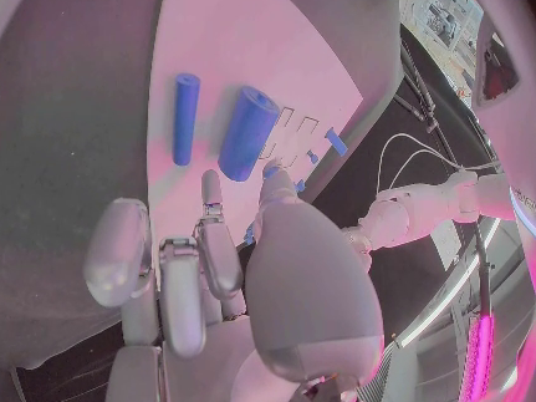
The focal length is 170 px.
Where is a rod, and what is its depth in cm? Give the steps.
Location: (185, 116)
Opposite edges: (182, 165), (188, 74)
Apparent size = √((188 - 182)² + (165 - 74)²) = 91 px
Physical size ≈ 4.9 cm
Distance from the camera = focal length · physical size / apparent size = 170 · 4.9 / 91 = 9.2 cm
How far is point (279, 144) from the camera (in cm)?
18.0
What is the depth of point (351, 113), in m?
0.289
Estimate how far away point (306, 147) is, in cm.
25.5
